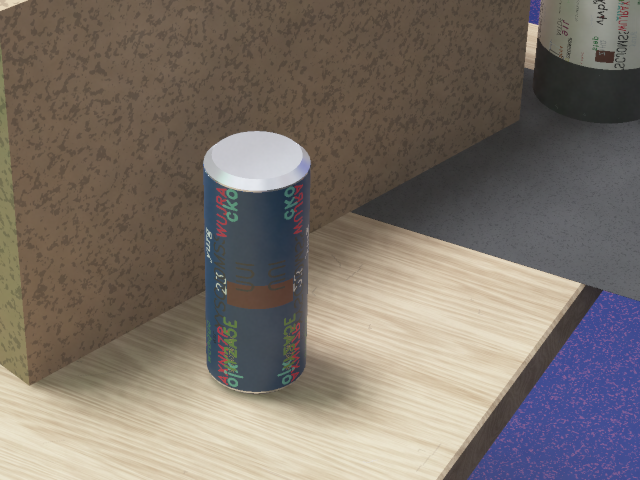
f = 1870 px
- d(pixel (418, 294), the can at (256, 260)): 15.8 cm
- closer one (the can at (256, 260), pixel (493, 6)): the can at (256, 260)
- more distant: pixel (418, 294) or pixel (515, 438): pixel (515, 438)
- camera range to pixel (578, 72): 120.2 cm
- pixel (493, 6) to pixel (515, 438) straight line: 83.5 cm
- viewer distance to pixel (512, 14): 116.1 cm
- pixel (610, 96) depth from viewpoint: 120.6 cm
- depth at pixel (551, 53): 121.2 cm
